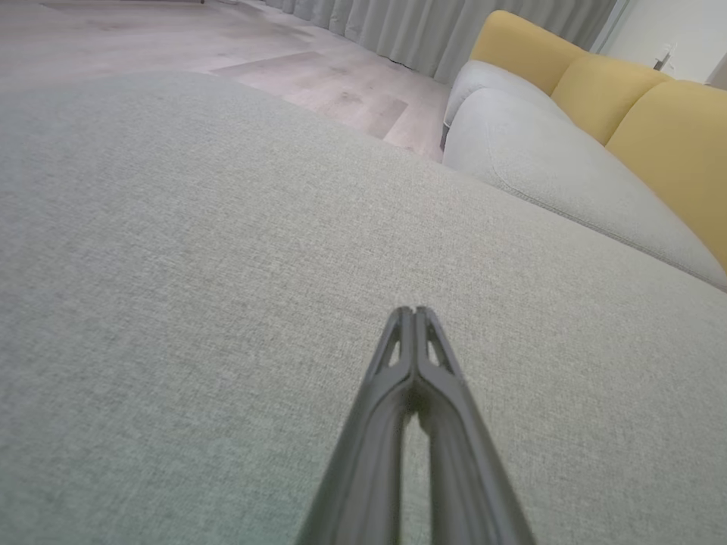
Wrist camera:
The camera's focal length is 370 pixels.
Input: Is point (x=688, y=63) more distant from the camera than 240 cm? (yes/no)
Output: No
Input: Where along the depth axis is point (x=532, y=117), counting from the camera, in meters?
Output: Its depth is about 1.045 m.
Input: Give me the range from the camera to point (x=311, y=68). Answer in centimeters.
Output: It's about 212.3 cm away.
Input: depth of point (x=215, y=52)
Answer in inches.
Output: Roughly 69.4 in.
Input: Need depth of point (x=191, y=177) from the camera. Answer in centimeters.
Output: 24.7 cm from the camera.
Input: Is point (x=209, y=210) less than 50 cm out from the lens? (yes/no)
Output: Yes
